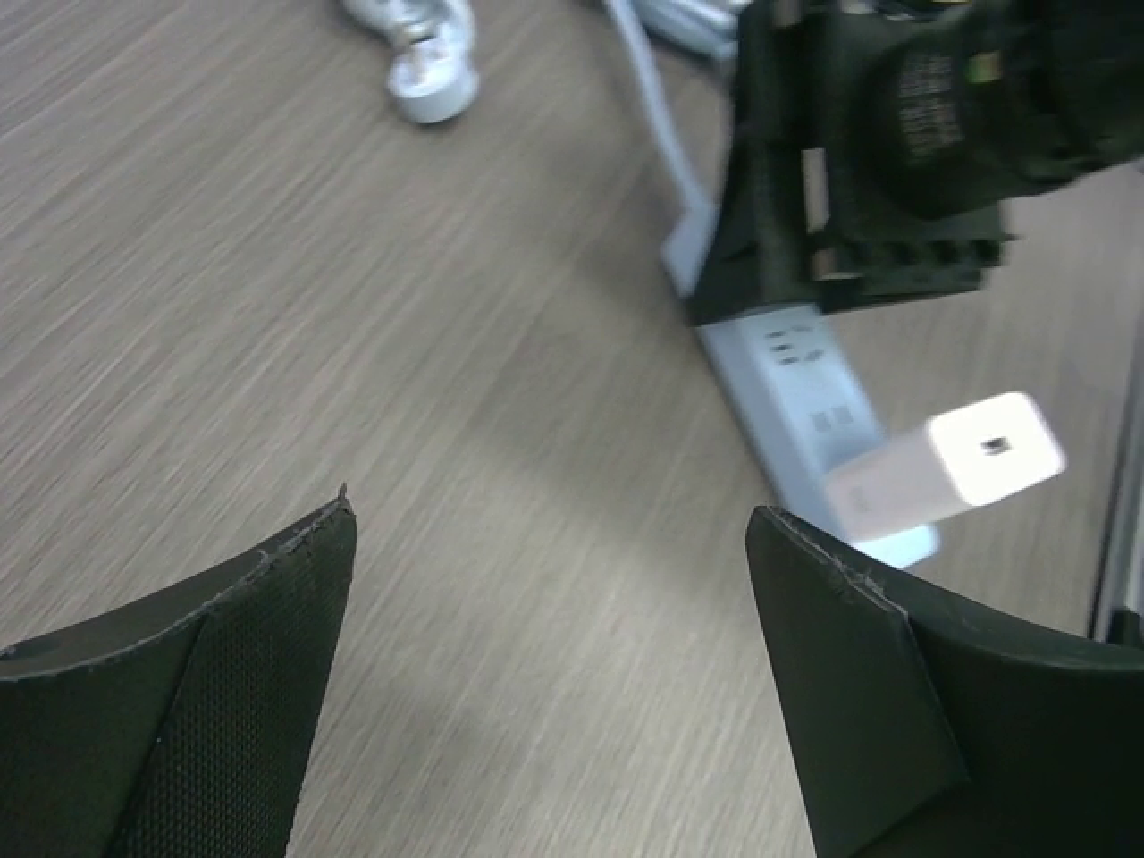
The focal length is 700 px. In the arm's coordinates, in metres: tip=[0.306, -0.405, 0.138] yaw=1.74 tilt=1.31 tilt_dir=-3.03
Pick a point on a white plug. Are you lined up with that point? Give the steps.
White plug: pixel (978, 454)
Going straight down, the gripper lands at: (495, 615)
Gap right in the picture ≈ 0.147 m
Gap up in the picture ≈ 0.041 m
Picture right, in the arm's axes = (cos(yaw), sin(yaw)) = (cos(1.74), sin(1.74)) = (-0.168, 0.986)
Picture up, in the arm's axes = (-sin(yaw), cos(yaw)) = (-0.986, -0.168)
Move = gap right · picture right + gap up · picture up = 0.147 · (-0.168, 0.986) + 0.041 · (-0.986, -0.168) = (-0.065, 0.138) m
Target = tip + move = (0.306, -0.405) + (-0.065, 0.138) = (0.241, -0.267) m
Length of the move = √((-0.065)² + 0.138²) = 0.153 m
Lined up (within 0.02 m)? 0.153 ≥ 0.02, so no
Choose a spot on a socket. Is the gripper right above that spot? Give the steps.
Socket: pixel (792, 388)
Going straight down, the gripper lands at: (495, 615)
Gap right in the picture ≈ 0.117 m
Gap up in the picture ≈ 0.090 m
Picture right, in the arm's axes = (cos(yaw), sin(yaw)) = (cos(1.74), sin(1.74)) = (-0.168, 0.986)
Picture up, in the arm's axes = (-sin(yaw), cos(yaw)) = (-0.986, -0.168)
Move = gap right · picture right + gap up · picture up = 0.117 · (-0.168, 0.986) + 0.090 · (-0.986, -0.168) = (-0.108, 0.100) m
Target = tip + move = (0.306, -0.405) + (-0.108, 0.100) = (0.198, -0.305) m
Length of the move = √((-0.108)² + 0.100²) = 0.147 m
Lined up (within 0.02 m)? 0.147 ≥ 0.02, so no
